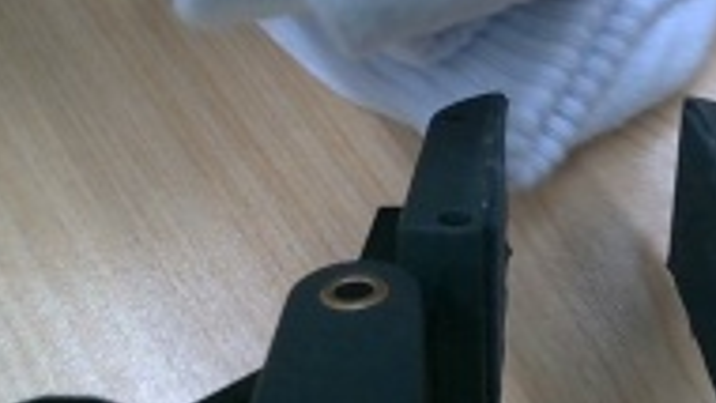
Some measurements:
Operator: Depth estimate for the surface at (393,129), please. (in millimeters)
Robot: 132 mm
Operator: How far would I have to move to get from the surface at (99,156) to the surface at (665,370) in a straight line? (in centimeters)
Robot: 9.4 cm
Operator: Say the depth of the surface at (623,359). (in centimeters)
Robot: 10.9 cm
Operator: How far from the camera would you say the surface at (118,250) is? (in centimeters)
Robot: 13.4 cm
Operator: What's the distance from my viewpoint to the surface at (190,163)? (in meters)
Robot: 0.138 m
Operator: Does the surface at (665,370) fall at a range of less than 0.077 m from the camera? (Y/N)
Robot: N
